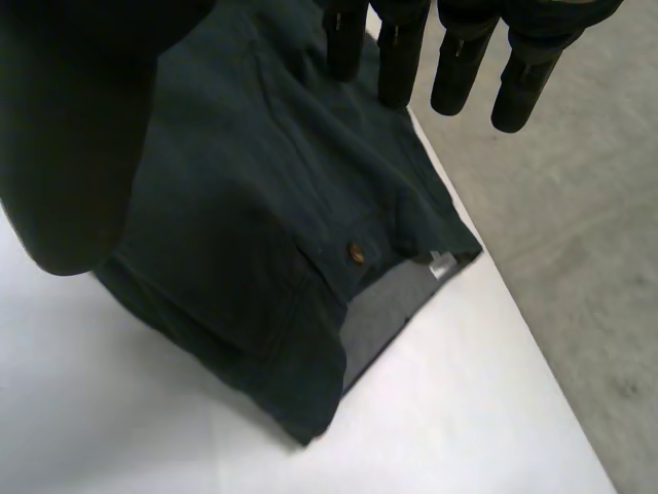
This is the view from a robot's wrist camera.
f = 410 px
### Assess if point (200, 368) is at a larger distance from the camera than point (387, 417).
no

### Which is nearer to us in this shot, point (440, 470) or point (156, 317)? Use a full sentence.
Between point (440, 470) and point (156, 317), the one more in the foreground is point (156, 317).

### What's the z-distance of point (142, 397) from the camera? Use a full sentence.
From the lens, point (142, 397) is about 163 millimetres away.

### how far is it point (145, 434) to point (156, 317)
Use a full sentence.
The distance of point (145, 434) from point (156, 317) is about 49 millimetres.

